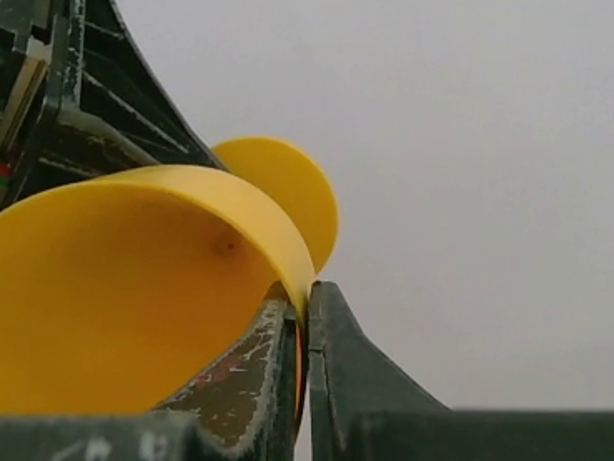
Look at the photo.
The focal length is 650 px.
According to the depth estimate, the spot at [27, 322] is 16.3 cm from the camera.
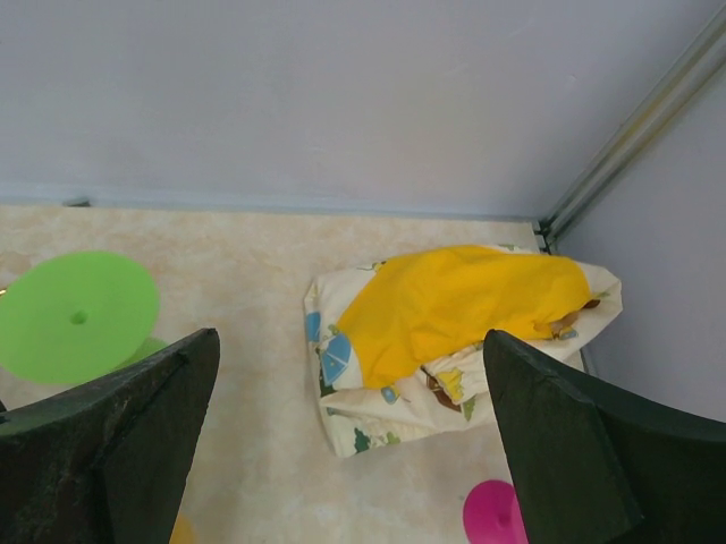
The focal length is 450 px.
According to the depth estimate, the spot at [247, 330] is 49.0 cm from the camera.
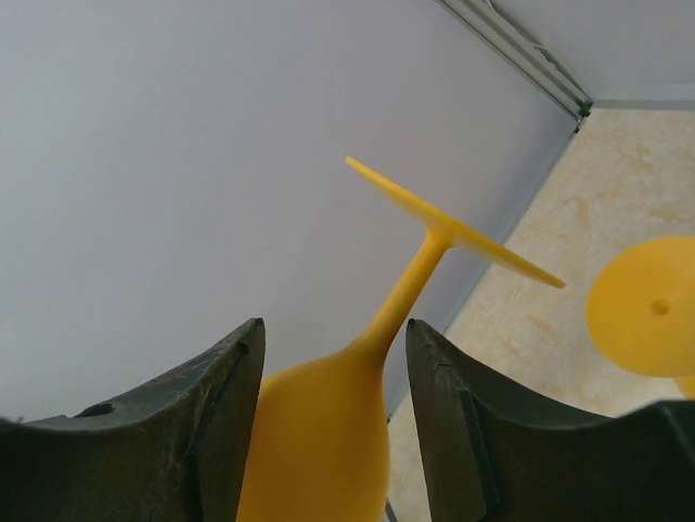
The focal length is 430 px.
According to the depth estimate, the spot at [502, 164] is 73.2 cm from the camera.
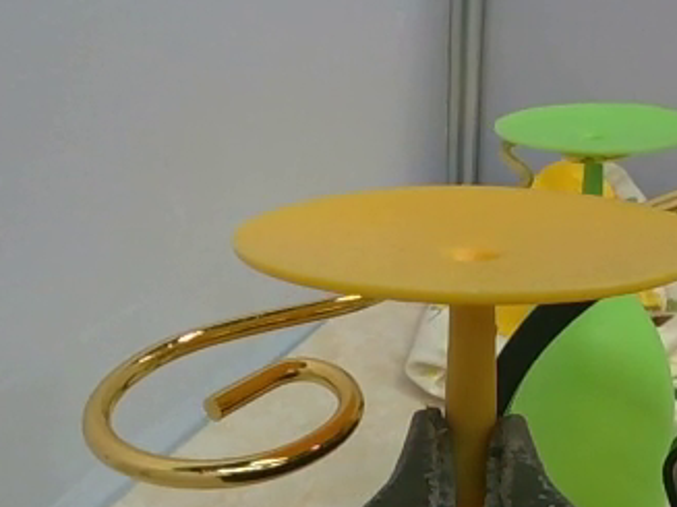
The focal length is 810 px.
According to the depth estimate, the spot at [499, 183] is 89.4 cm from the camera.
